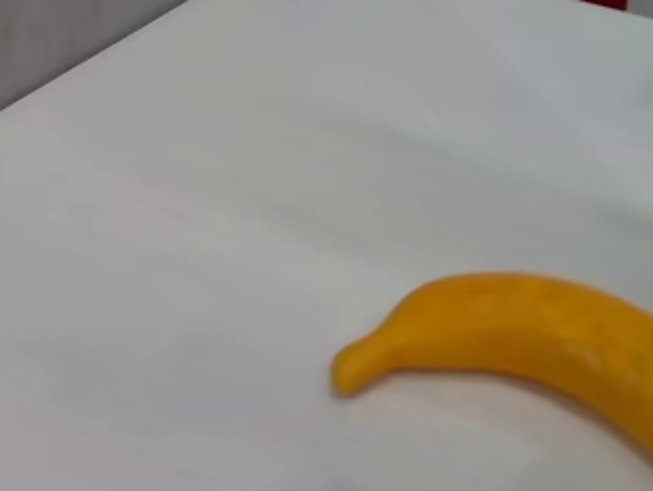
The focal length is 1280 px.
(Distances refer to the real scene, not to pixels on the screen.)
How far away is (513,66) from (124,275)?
241mm

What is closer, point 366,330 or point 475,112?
point 366,330

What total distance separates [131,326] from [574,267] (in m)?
0.176

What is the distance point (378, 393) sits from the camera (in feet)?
1.496

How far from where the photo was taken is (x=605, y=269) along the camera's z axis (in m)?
0.513

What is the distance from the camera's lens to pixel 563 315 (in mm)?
442

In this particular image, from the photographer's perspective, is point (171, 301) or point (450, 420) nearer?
point (450, 420)

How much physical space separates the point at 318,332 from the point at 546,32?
26.7 cm

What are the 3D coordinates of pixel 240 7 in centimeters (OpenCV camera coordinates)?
(-4.8, -13.4, 71.7)

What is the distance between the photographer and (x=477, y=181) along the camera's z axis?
0.566m

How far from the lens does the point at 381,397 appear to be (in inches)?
17.92

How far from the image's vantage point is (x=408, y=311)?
0.460 m

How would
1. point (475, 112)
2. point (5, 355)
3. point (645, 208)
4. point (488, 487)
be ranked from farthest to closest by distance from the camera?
1. point (475, 112)
2. point (645, 208)
3. point (5, 355)
4. point (488, 487)

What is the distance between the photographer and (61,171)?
0.586 m

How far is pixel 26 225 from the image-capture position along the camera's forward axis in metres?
0.550

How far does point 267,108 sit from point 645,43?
0.643ft

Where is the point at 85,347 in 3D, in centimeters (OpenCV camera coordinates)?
(-9.2, 3.9, 48.3)

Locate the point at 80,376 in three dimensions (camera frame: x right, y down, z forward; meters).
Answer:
(-0.091, 0.049, 0.469)

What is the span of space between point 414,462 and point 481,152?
0.646 ft

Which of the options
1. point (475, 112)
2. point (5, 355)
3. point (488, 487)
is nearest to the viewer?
point (488, 487)

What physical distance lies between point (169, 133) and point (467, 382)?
0.722 ft

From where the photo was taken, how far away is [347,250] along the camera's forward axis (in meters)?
0.528

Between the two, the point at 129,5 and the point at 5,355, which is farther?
the point at 129,5
